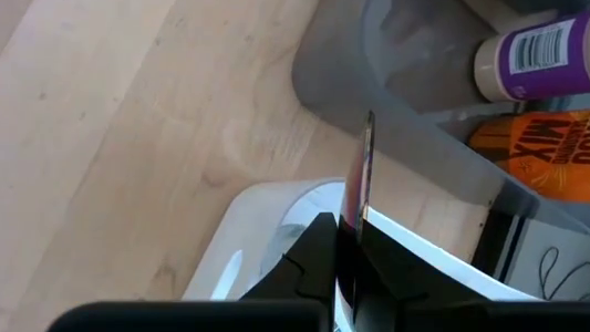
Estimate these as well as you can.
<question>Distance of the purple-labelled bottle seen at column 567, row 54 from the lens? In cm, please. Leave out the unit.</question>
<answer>19.0</answer>
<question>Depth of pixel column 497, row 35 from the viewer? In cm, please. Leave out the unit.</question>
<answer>25.5</answer>
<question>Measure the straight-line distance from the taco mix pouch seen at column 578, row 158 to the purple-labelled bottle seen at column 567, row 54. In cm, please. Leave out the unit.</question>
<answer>5.8</answer>
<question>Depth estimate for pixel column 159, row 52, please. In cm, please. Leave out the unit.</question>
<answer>16.8</answer>
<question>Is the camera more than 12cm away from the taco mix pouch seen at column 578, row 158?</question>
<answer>yes</answer>
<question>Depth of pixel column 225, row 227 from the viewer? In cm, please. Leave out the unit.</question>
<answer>17.6</answer>
